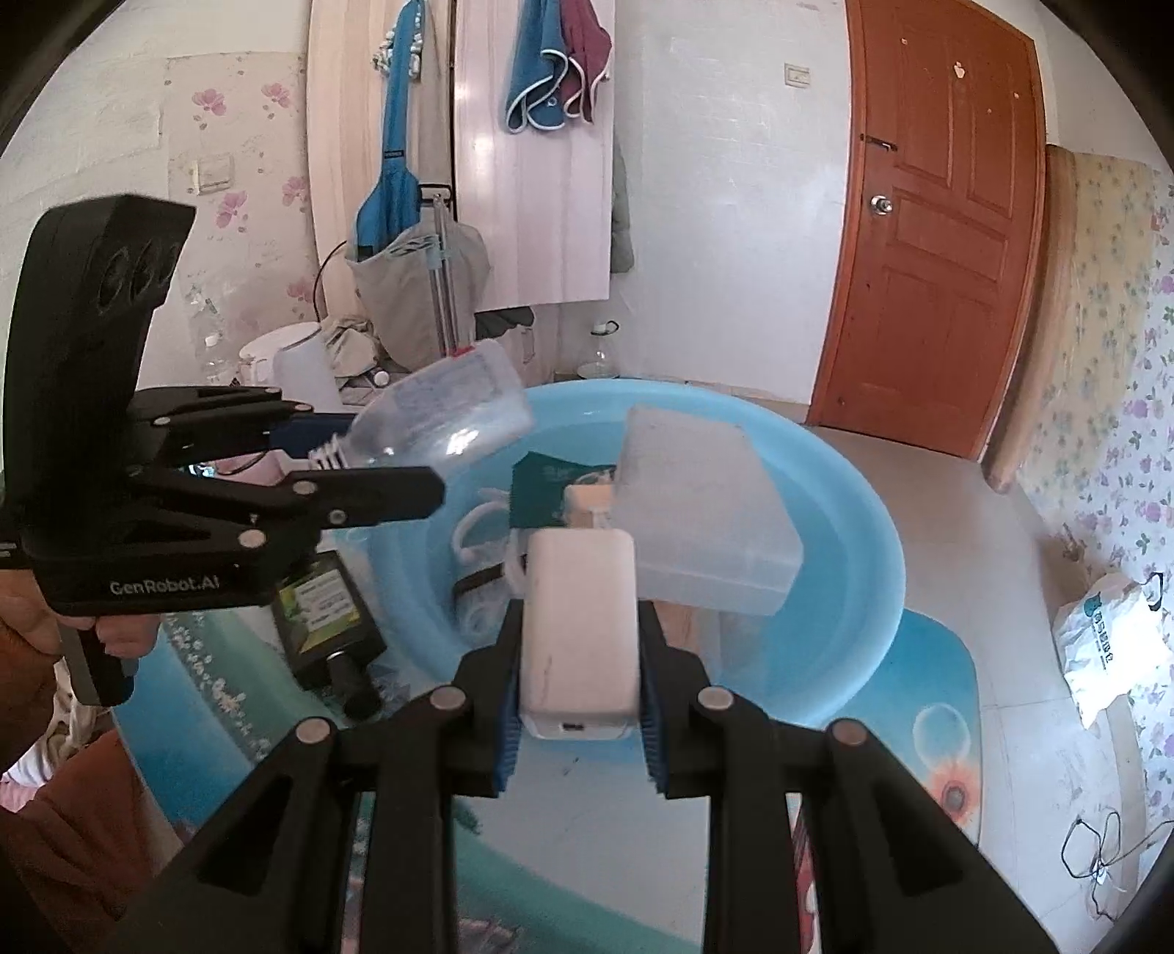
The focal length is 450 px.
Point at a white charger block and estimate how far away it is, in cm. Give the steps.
Position in the image: (580, 624)
Opposite edges: (522, 634), (637, 634)
Size in pixels = 637 - 522 = 115 px
Actual size ≈ 2.5 cm
Depth = focal length · actual size / size in pixels = 450 · 2.5 / 115 = 9.8 cm
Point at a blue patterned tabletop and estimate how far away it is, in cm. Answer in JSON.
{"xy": [932, 705], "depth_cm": 17.2}
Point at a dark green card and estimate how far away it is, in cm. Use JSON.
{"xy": [544, 485], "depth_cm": 21.1}
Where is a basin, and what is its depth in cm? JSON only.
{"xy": [866, 573], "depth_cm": 15.7}
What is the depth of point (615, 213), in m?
1.082
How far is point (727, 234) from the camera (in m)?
1.117
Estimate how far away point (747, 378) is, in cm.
138.8
